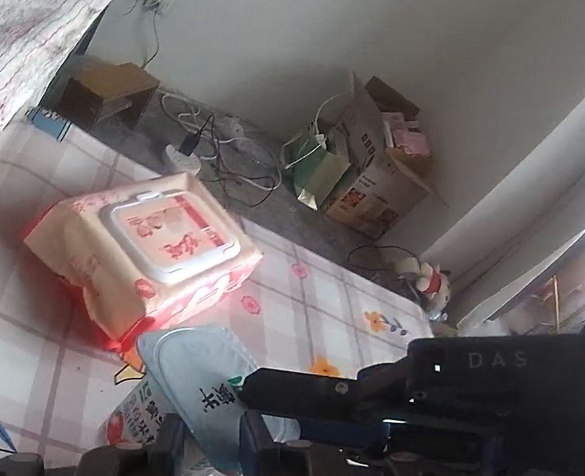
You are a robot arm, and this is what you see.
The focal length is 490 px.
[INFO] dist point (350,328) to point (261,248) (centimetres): 13.4
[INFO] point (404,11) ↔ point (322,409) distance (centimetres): 186.5
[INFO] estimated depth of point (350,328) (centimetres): 54.1
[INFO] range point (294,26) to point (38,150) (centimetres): 151.1
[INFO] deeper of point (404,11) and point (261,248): point (404,11)
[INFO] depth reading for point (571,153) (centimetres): 150.4
